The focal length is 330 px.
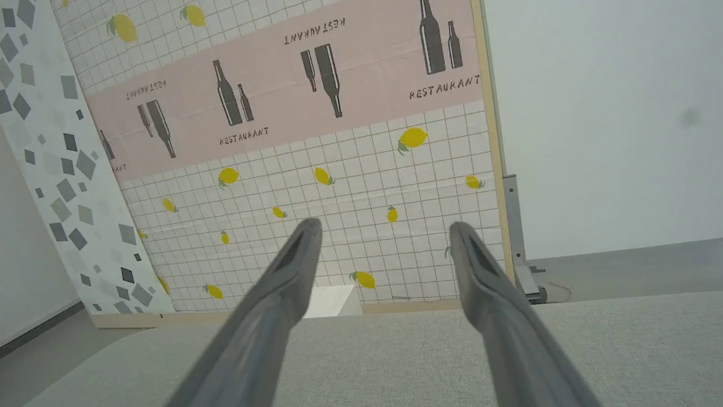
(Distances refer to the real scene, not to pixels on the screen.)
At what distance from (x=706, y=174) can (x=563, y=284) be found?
0.483m

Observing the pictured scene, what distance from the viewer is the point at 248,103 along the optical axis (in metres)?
0.946

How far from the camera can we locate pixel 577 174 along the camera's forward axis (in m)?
0.917

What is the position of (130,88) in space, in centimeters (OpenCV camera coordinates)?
(-73.3, -36.4, 104.2)

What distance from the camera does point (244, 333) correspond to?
0.223ft

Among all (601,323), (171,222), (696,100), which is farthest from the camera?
(171,222)

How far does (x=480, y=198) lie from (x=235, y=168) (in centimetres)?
73.3

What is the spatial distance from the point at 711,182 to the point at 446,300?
79.5 cm

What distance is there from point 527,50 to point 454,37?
0.262 metres

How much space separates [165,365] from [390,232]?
2.009 ft

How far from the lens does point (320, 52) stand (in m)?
0.847

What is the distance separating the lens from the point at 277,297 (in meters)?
0.078

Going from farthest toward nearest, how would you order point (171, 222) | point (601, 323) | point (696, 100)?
point (171, 222)
point (696, 100)
point (601, 323)

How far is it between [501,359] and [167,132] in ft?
3.966

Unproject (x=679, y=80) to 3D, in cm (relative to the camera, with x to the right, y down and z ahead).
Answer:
(82.4, -31.7, 78.1)

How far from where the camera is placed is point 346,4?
2.606 ft

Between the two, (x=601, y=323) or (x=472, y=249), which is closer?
(x=472, y=249)

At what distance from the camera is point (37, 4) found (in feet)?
3.429

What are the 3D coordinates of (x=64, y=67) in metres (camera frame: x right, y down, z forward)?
(-0.999, -0.459, 1.091)

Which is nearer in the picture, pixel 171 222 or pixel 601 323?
pixel 601 323

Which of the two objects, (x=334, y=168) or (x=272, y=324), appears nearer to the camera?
(x=272, y=324)

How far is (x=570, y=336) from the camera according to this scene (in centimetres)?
33.9

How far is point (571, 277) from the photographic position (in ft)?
3.310
